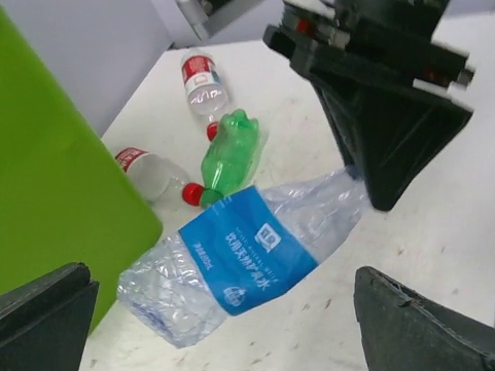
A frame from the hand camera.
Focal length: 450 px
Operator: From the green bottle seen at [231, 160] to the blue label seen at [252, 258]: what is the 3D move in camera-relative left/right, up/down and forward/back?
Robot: Right: 1.7 centimetres, down: 10.7 centimetres and back: 33.8 centimetres.
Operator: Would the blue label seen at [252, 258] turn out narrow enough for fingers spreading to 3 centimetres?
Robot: No.
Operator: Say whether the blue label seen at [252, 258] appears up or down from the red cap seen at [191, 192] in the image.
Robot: Down.
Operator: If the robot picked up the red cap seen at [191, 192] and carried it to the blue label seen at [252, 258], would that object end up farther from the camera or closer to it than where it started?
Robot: Closer.
